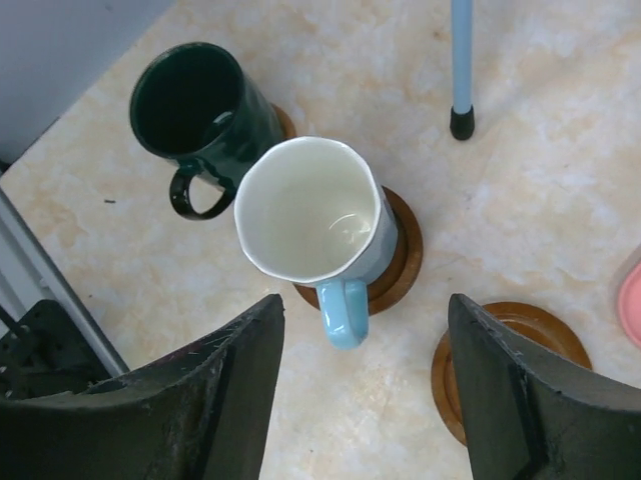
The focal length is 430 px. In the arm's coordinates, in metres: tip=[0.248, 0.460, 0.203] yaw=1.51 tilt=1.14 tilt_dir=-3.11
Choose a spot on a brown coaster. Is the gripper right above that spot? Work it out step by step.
Brown coaster: pixel (400, 262)
Going straight down, the gripper lands at: (417, 332)
Error right in the picture ≈ -0.011 m
Error up in the picture ≈ 0.051 m
Picture right, in the arm's axes = (cos(yaw), sin(yaw)) = (cos(1.51), sin(1.51)) = (0.061, 0.998)
Picture up, in the arm's axes = (-sin(yaw), cos(yaw)) = (-0.998, 0.061)
Move = error right × picture right + error up × picture up = -0.011 × (0.061, 0.998) + 0.051 × (-0.998, 0.061) = (-0.052, -0.008) m
Goal = tip + move = (0.248, 0.460) + (-0.052, -0.008) = (0.196, 0.452) m
Length of the move = √((-0.052)² + (-0.008)²) = 0.053 m
Lined up (within 0.02 m)? 0.053 ≥ 0.02, so no
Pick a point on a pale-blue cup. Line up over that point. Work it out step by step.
Pale-blue cup: pixel (314, 210)
Going straight down, the gripper lands at: (417, 332)
Error right in the picture ≈ -0.065 m
Error up in the picture ≈ 0.082 m
Picture right, in the arm's axes = (cos(yaw), sin(yaw)) = (cos(1.51), sin(1.51)) = (0.061, 0.998)
Picture up, in the arm's axes = (-sin(yaw), cos(yaw)) = (-0.998, 0.061)
Move = error right × picture right + error up × picture up = -0.065 × (0.061, 0.998) + 0.082 × (-0.998, 0.061) = (-0.086, -0.060) m
Goal = tip + move = (0.248, 0.460) + (-0.086, -0.060) = (0.162, 0.400) m
Length of the move = √((-0.086)² + (-0.060)²) = 0.105 m
Lined up already (within 0.02 m)? 0.105 ≥ 0.02, so no
